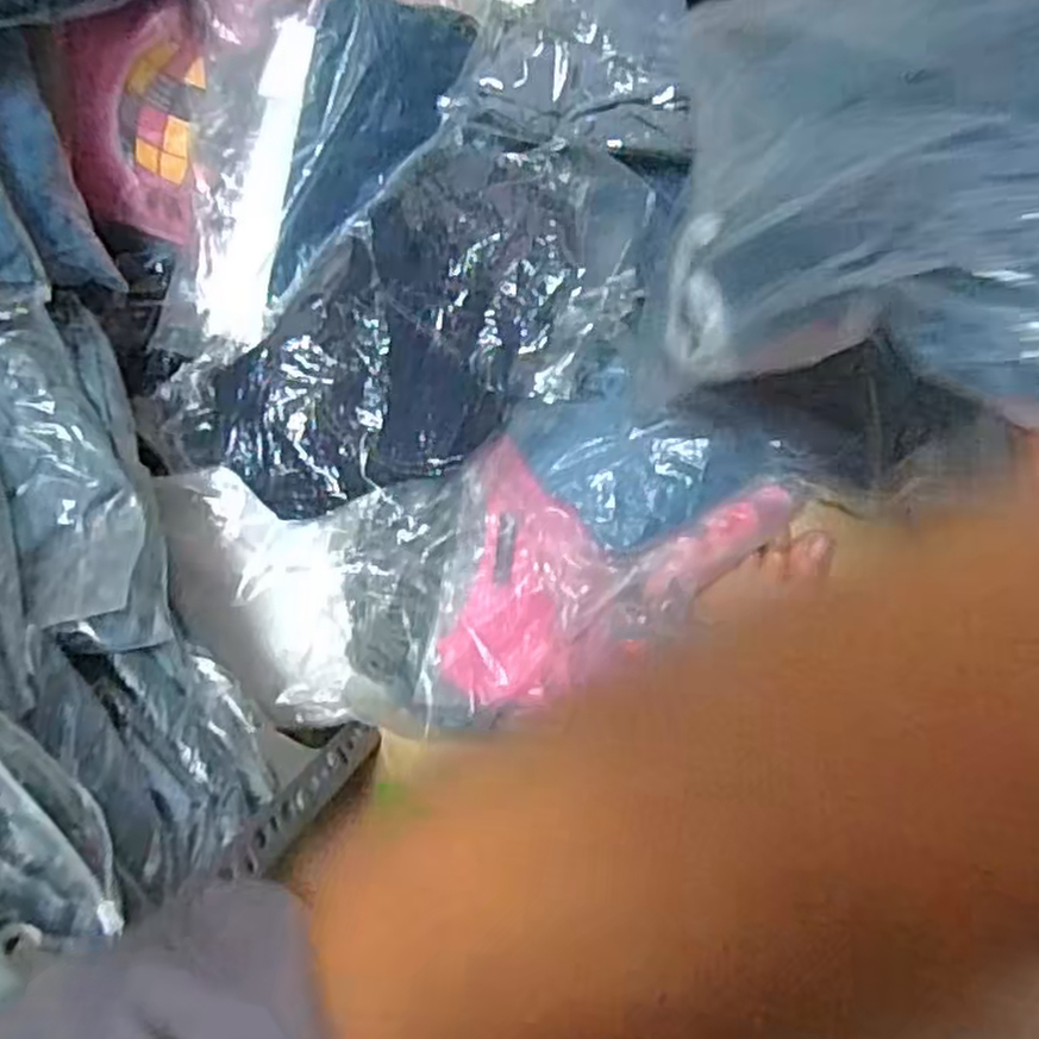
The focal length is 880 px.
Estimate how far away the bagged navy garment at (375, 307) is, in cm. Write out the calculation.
Edge pixels: (251, 489), (616, 158)
Real size ≈ 33.2 cm
Size in pixels = √((616 − 251)² + (489 − 158)²) = 493 px
Depth = focal length × real size ÷ size in pixels = 880 × 33.2 ÷ 493 = 59.3 cm
